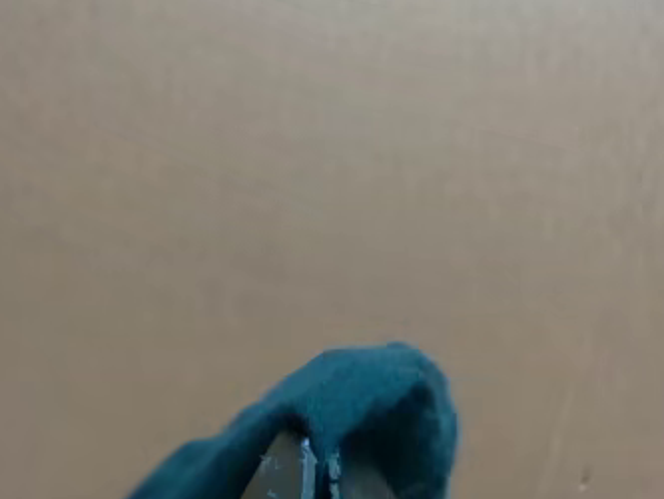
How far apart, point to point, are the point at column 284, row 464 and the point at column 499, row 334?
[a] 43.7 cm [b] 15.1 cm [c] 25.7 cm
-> [a] 43.7 cm
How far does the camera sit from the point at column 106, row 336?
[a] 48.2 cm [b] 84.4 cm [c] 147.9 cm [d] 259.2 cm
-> [a] 48.2 cm
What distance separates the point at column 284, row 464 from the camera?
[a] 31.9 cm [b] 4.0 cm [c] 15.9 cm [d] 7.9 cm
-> [d] 7.9 cm
